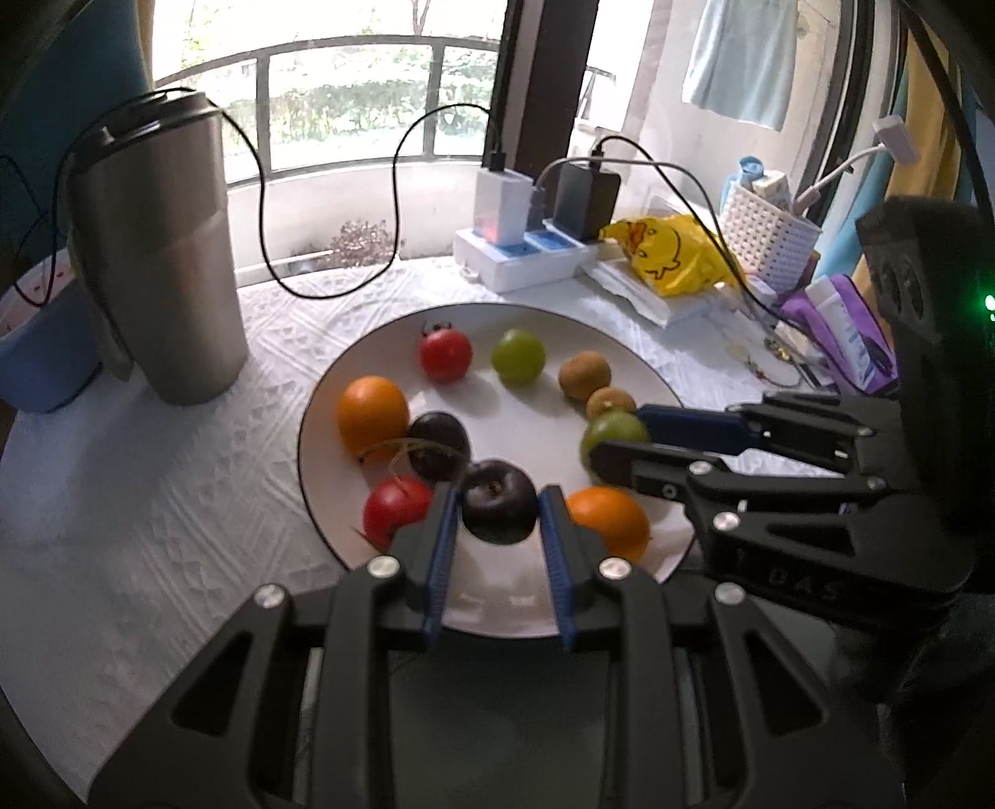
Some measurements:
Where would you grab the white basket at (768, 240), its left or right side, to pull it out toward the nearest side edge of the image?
Right.
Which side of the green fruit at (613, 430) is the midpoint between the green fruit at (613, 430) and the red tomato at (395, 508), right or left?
Left.
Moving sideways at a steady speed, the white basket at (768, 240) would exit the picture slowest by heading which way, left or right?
Left.
